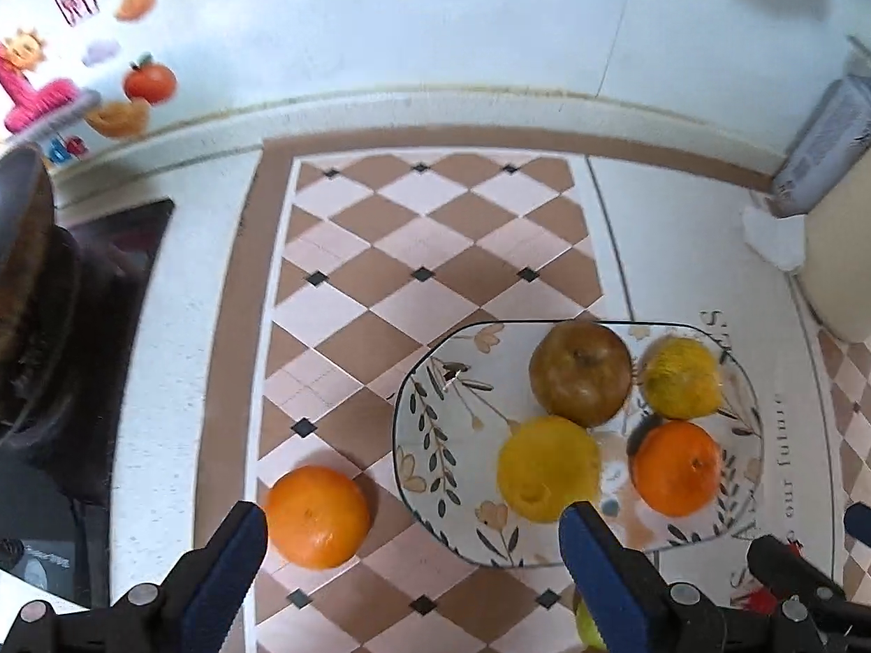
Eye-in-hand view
Prompt: Turn this photo 90° to the right: does the yellow fruit at (549,466) end up below or above the orange fruit at (316,510)?
Response: below

Prompt: Which direction, left or right, is a sideways-moving arm going if it passes over the yellow fruit at (549,466) before the orange fruit at (316,510)?
Response: left

